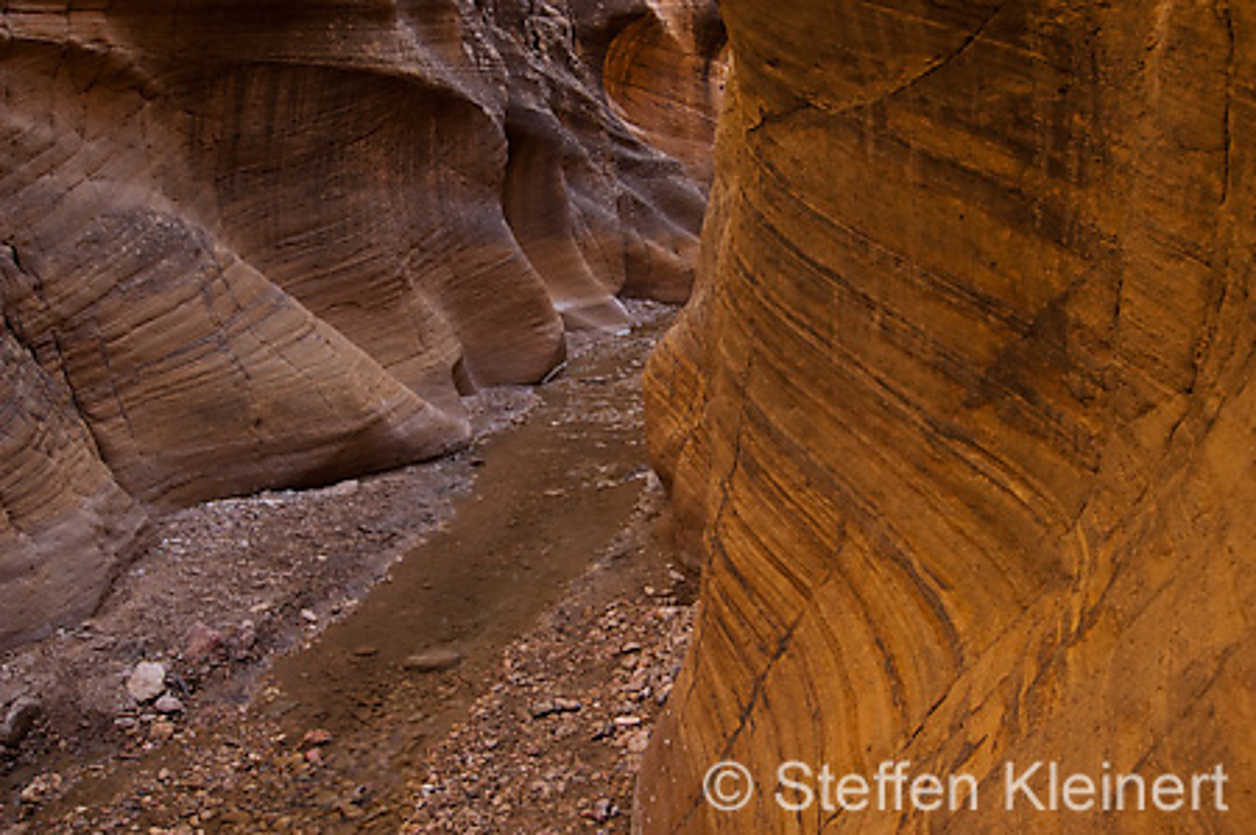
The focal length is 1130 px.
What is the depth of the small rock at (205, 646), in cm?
631.2
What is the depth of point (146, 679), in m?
5.96
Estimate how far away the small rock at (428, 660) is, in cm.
629.3
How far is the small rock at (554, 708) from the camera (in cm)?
552.5
